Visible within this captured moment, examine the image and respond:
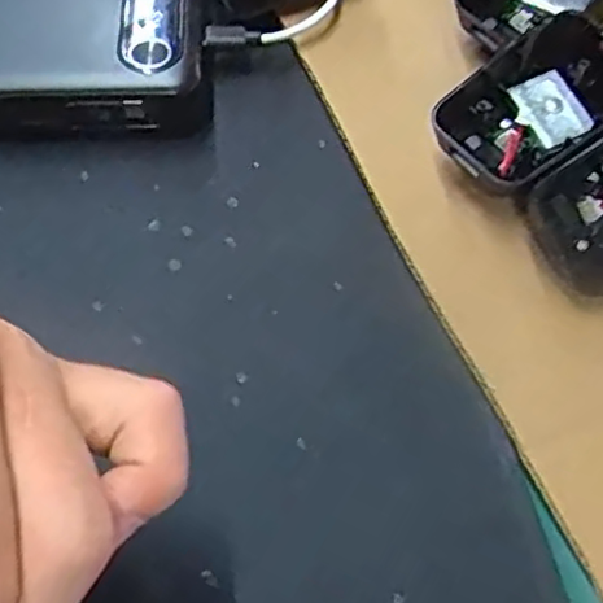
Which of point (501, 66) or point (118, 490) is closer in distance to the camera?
point (118, 490)

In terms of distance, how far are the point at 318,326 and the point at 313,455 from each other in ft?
0.14

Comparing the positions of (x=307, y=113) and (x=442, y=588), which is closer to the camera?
(x=442, y=588)

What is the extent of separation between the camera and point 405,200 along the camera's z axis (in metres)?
0.29

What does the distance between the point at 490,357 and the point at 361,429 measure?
0.05 metres

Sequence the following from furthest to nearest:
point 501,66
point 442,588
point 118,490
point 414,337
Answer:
point 501,66 → point 414,337 → point 442,588 → point 118,490

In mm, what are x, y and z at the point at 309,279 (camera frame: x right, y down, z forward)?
(3, -7, 266)

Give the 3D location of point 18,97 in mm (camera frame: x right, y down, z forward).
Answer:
(-98, -70, 283)

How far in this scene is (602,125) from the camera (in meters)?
0.26

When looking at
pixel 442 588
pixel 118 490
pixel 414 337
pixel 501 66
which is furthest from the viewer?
pixel 501 66

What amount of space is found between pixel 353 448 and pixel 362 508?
17 millimetres

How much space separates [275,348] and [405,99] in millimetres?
115

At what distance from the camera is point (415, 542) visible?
221 millimetres

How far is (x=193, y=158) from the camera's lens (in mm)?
296

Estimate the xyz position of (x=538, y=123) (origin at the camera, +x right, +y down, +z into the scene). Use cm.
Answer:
(8.2, -6.1, 28.2)

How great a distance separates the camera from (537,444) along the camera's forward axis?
235mm

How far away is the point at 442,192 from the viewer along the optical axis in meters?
0.29

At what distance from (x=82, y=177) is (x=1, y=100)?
38mm

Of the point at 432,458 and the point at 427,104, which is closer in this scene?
the point at 432,458

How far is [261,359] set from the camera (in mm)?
251

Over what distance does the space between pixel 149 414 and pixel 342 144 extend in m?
0.16

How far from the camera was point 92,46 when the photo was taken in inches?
11.57

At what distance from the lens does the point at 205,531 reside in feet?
0.73
